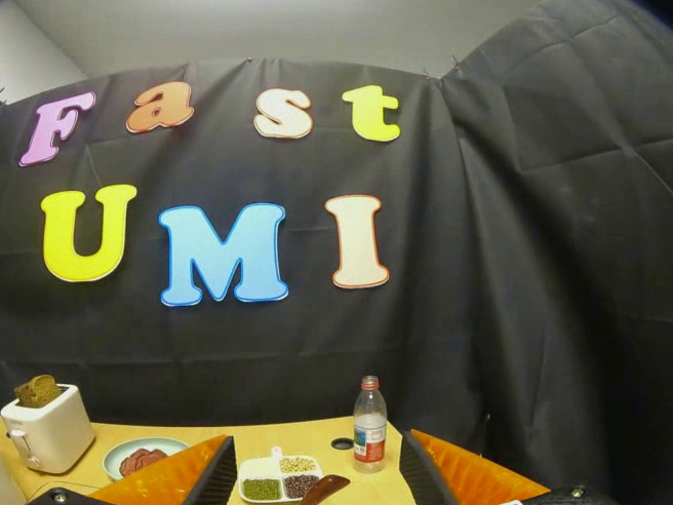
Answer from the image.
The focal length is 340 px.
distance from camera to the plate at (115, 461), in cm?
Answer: 42.3 centimetres.
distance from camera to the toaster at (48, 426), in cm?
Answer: 36.0 centimetres.
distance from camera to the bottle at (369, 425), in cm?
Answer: 49.7 centimetres.
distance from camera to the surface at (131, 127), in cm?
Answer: 85.5 centimetres.
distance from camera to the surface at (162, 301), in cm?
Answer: 80.2 centimetres.
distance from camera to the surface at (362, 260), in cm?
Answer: 95.9 centimetres.
